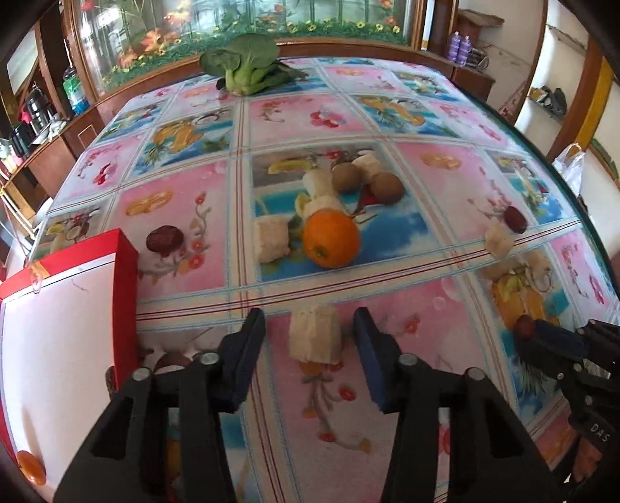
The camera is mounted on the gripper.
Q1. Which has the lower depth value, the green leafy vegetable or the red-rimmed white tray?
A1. The red-rimmed white tray.

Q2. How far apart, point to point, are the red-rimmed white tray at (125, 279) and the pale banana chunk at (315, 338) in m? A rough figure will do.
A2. 0.12 m.

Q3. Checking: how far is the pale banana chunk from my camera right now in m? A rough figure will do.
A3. 0.10 m.

